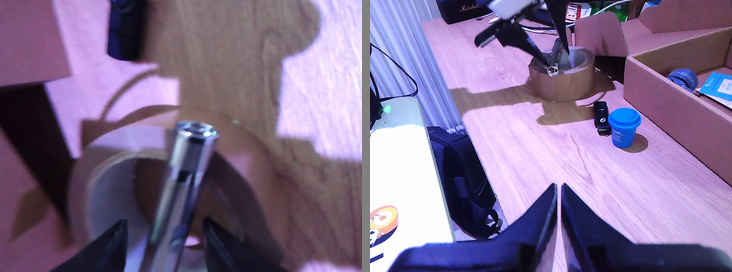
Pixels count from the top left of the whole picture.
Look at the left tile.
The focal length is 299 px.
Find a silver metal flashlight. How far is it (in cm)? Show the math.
Pixel: (178, 198)
Edges: (154, 215), (190, 226)
Span in the image = sqrt((190 - 154)^2 + (226 - 215)^2) = 38 px
True span ≈ 1.5 cm
Depth = focal length * true span / span in the image = 299 * 1.5 / 38 = 11.8 cm
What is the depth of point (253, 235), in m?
0.124
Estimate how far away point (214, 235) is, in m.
0.112
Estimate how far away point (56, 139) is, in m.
0.222
